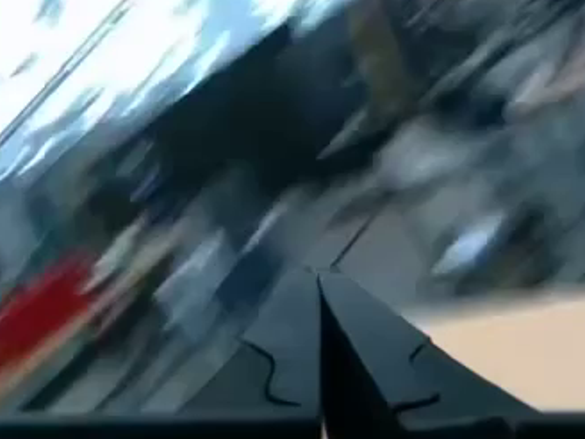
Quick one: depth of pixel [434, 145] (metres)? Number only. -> 2.897
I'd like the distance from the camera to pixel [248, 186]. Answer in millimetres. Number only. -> 3040
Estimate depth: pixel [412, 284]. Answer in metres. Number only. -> 2.921
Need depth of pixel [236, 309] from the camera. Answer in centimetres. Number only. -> 318.9
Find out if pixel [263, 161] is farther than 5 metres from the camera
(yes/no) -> no
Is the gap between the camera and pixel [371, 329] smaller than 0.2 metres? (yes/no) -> yes
